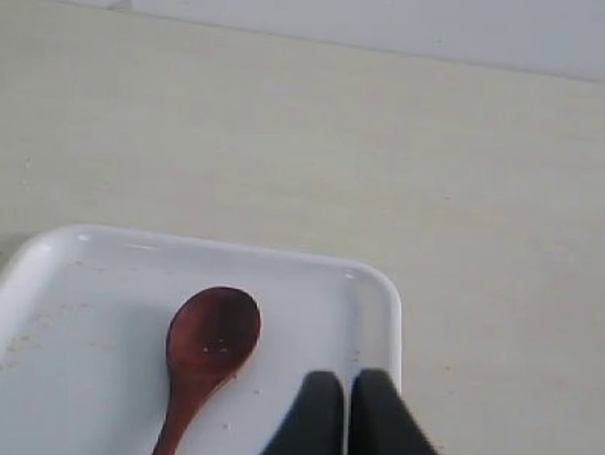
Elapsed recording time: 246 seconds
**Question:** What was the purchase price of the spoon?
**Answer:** The photo cannot show its price.

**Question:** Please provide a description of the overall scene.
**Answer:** A white tray with rounded corners rests on a pale, beige surface, and a dark reddish-brown spoon lies on it. Two dark gripper fingers are visible at the bottom edge of the view. The remainder of the surface is largely bare, with a pale area beyond its far edge.

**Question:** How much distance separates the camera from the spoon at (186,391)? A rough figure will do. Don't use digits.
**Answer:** three hundred thirty-three millimetres

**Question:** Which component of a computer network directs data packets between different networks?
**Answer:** A router.

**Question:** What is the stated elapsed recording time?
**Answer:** 246 seconds

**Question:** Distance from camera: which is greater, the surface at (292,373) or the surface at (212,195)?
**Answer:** the surface at (212,195)

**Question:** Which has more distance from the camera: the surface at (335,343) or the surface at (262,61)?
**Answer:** the surface at (262,61)

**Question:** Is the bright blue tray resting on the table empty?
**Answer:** The tray is white, and not empty.

